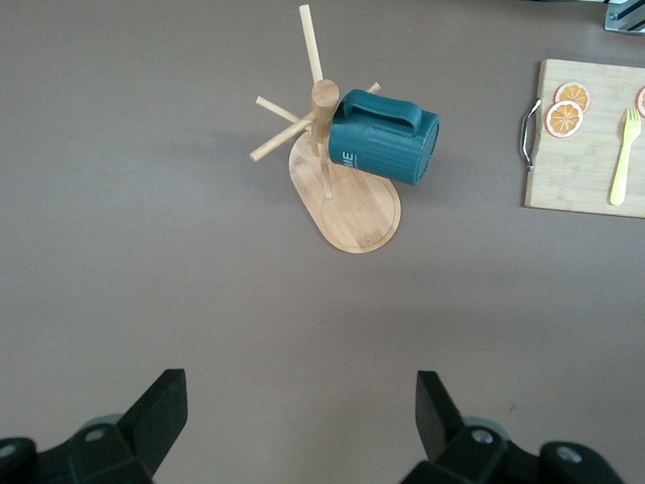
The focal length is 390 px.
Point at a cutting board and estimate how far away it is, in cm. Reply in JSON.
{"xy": [571, 176], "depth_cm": 63.9}
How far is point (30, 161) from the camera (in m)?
0.613
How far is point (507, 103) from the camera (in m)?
0.641
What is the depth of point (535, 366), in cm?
67.6
